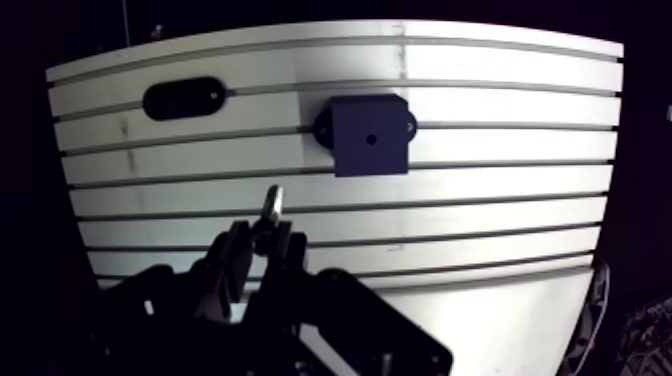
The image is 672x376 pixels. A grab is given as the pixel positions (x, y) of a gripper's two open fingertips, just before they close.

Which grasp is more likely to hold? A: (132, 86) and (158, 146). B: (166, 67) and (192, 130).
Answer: B

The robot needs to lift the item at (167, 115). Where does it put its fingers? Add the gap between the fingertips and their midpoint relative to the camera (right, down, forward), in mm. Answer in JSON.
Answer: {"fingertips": [[182, 70], [187, 128]], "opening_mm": 69, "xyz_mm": [-173, -117, 417]}

